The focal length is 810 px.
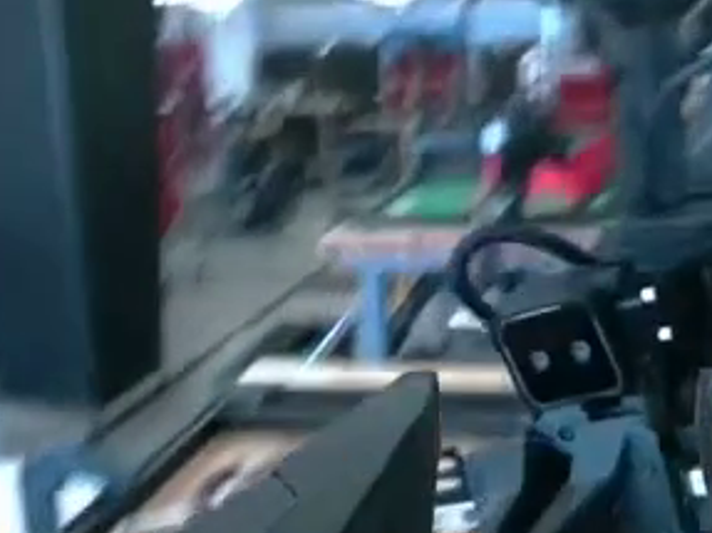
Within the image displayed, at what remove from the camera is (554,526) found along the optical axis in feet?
0.812

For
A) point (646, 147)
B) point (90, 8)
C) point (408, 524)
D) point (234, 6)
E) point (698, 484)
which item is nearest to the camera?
point (408, 524)

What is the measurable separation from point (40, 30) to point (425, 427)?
10.454 feet

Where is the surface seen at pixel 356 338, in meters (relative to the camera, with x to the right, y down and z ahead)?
(0.009, 0.181, 2.057)

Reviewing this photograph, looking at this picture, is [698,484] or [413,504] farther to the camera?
[698,484]

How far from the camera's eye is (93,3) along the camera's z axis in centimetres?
312.9

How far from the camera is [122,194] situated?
131.90 inches

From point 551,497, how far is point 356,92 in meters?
4.876

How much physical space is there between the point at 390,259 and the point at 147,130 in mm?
2017

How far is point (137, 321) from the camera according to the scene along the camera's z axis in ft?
11.398

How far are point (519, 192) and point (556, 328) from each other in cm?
154.6

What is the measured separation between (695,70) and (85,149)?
9.716 ft

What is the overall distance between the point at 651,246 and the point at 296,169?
4.949 meters

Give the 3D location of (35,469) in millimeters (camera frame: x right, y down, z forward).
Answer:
(-231, 151, 644)

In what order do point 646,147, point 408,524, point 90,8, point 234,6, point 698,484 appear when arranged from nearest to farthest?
1. point 408,524
2. point 698,484
3. point 646,147
4. point 90,8
5. point 234,6

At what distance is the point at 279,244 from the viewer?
5.297 meters

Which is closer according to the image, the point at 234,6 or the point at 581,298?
the point at 581,298

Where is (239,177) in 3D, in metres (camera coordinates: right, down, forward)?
(-0.711, -0.570, 5.363)

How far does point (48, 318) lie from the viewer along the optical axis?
3225 millimetres

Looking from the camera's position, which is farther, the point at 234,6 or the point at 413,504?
the point at 234,6

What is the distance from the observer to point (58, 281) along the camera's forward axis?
10.414 feet

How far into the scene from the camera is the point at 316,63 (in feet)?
16.632

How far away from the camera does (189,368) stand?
11.944 feet
